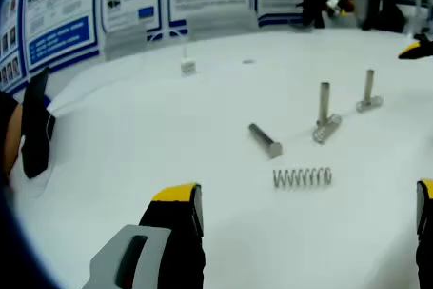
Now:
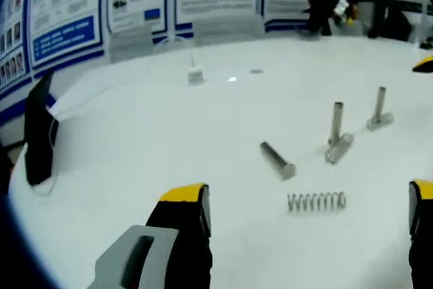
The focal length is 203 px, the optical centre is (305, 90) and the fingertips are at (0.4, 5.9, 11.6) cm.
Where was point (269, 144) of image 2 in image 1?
[257, 125]
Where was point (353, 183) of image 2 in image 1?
[341, 161]
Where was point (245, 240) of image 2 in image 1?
[234, 221]
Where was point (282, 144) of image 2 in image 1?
[270, 125]
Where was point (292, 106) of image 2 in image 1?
[282, 91]
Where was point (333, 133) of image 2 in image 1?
[321, 114]
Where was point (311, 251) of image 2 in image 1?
[297, 227]
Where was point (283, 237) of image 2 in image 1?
[268, 213]
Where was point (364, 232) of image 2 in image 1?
[352, 208]
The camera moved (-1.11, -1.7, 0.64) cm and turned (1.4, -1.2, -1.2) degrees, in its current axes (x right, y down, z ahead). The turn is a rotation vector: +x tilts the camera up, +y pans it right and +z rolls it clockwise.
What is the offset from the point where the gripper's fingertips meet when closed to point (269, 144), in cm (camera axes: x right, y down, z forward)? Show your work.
Same point in image 1: (257, 125)
Lens distortion: small
Corrected for the turn = (257, 125) rotated by (-1.4, 1.2, 1.2) degrees = (260, 129)
Shift in y = 129 - 144 = -15 px
Pixels from centre = 129 - 90 = 39 px
Depth = (focal length * move down - pixels from centre * move ahead) / shift = (203 * (-1.7) - 39 * 0.64) / (-15) = (-345.1 - 24.96) / (-15) = -370.06 / (-15) = 24.7 cm
Right of the camera ≈ -4.5 cm
Down from the camera ≈ 6.8 cm
From the fingertips = (right, down, depth) - fingertips = (-4.5, 6.8, 24.7) - (0.4, 5.9, 11.6) = (-4.9, 0.9, 13.1) cm
Is that point where the fingertips would close? no
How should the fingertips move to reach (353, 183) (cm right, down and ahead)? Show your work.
Same point in image 1: (341, 161)
Lens distortion: too large to triangulate
Depth ≈ 19.3 cm
Right of the camera ≈ 5.0 cm
Down from the camera ≈ 9.8 cm
From the fingertips = (right, down, depth) - fingertips = (5.0, 9.8, 19.3) - (0.4, 5.9, 11.6) = (4.6, 3.9, 7.7) cm
Is that point where the fingertips would close? no
